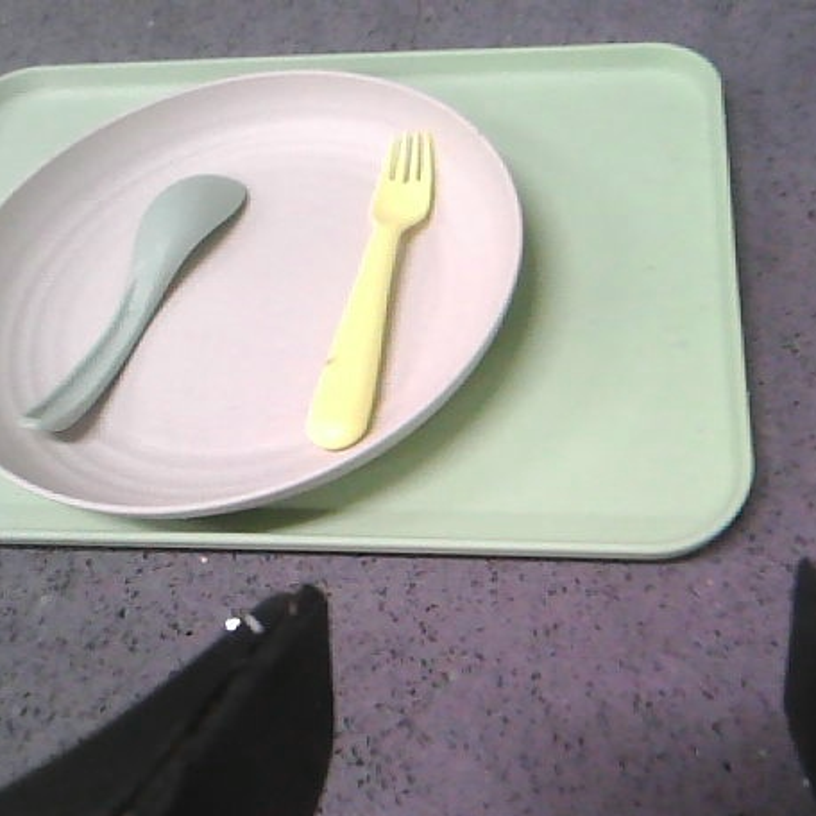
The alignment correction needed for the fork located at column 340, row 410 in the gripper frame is 7 centimeters left and 4 centimeters down.
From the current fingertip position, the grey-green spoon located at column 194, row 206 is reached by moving 15 centimeters left, 2 centimeters up and 28 centimeters forward.
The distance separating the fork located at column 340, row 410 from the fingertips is 22 centimeters.
